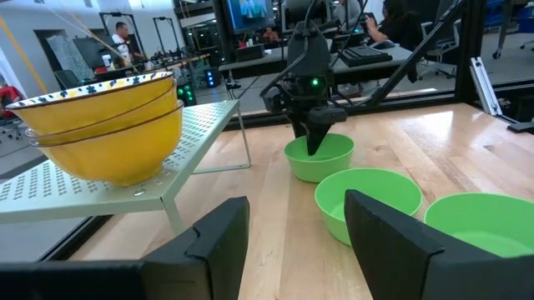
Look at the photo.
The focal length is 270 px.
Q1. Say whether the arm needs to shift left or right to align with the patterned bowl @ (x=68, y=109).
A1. Should be left.

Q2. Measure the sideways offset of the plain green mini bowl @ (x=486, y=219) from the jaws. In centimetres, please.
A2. Probably 21.8 cm to the right.

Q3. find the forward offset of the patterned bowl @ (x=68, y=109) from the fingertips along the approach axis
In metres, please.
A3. 0.075 m forward.

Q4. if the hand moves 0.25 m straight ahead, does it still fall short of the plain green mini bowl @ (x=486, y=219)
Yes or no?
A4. No.

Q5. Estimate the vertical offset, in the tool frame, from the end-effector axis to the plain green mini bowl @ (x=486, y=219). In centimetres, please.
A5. The gripper should go 10.6 cm down.

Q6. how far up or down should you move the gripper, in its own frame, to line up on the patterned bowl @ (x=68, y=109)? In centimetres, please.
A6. Move the gripper 2.3 cm up.

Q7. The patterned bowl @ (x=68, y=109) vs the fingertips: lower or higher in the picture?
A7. In the picture, the patterned bowl @ (x=68, y=109) appears higher than the fingertips.

